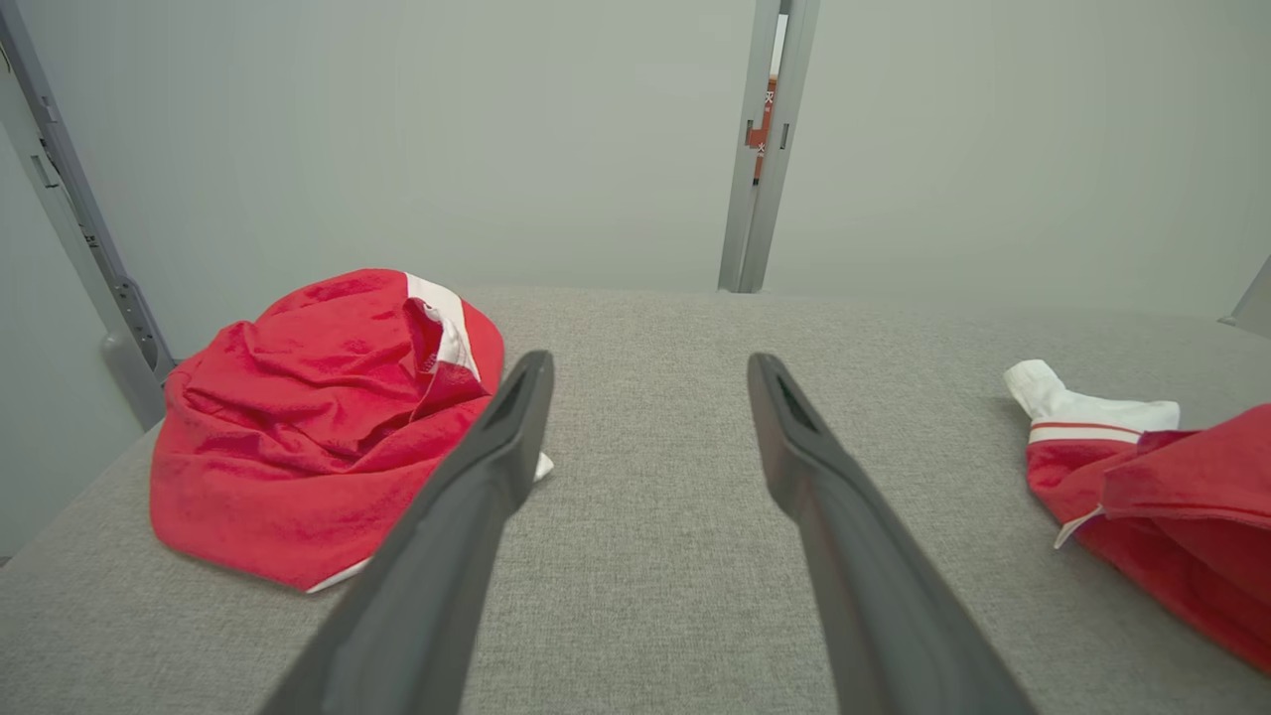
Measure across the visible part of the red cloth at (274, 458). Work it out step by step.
True size ≈ 21.5 cm
Opposite edges: (199, 557), (414, 278)
Size in pixels = √((414 - 199)² + (557 - 278)²) = 352 px
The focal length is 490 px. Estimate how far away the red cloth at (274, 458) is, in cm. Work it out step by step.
Depth = focal length · true size / size in pixels = 490 · 21.5 / 352 = 29.9 cm
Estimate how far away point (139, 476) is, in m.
0.261
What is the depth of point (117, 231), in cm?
71.4
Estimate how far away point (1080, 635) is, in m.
0.197
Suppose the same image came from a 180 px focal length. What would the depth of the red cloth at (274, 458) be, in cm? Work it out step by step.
Depth = focal length · true size / size in pixels = 180 · 21.5 / 352 = 11.0 cm
